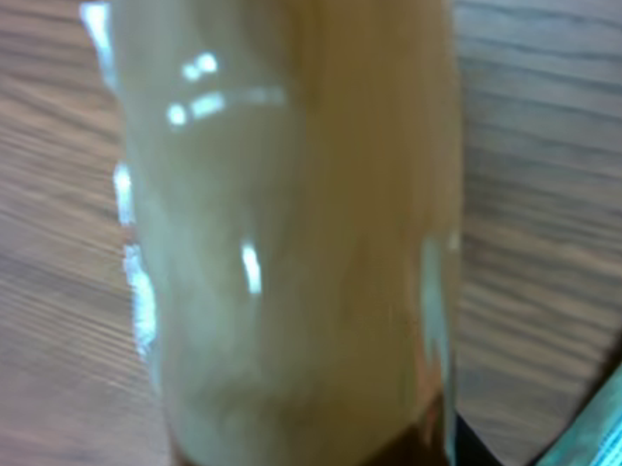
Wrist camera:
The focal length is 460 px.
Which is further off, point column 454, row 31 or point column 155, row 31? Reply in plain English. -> Of the pair point column 454, row 31 and point column 155, row 31, the one farther out is point column 155, row 31.
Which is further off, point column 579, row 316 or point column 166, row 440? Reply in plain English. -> Of the pair point column 579, row 316 and point column 166, row 440, the one farther out is point column 166, row 440.
